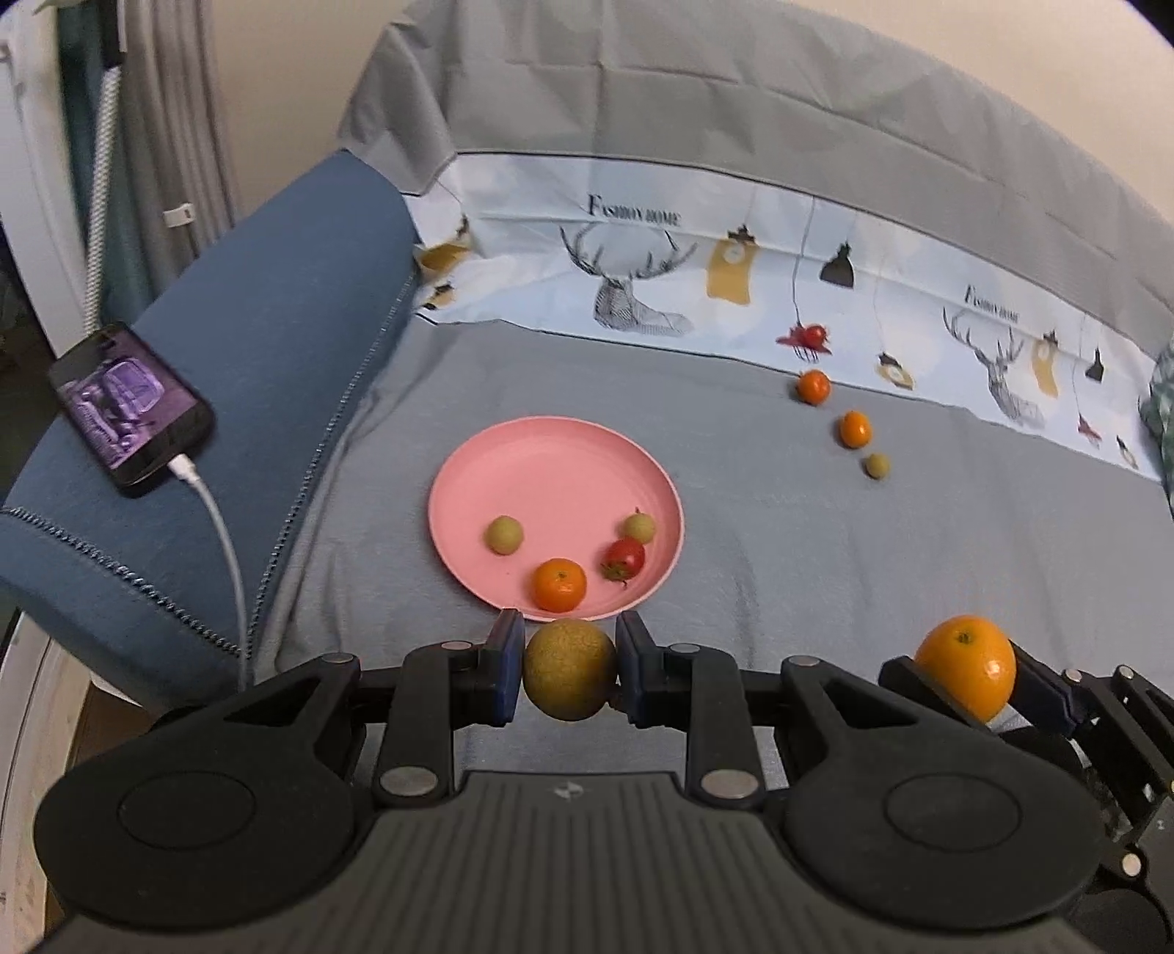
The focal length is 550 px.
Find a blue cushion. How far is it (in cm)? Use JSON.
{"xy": [242, 353], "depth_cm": 33.3}
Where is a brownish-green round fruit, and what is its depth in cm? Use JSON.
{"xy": [570, 670], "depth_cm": 12.5}
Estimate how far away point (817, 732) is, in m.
0.070
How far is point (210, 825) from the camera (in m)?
0.043
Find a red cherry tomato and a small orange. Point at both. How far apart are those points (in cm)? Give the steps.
Red cherry tomato: at (625, 558), depth: about 40.5 cm
Small orange: at (559, 585), depth: about 37.6 cm
Gap in the image plane: about 5.1 cm
Depth gap = 40.5 - 37.6 = 2.9 cm
Distance = sqrt(gap in the image plane^2 + depth gap^2) = sqrt(5.1^2 + 2.9^2) = 5.9 cm
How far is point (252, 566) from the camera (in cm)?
32.0
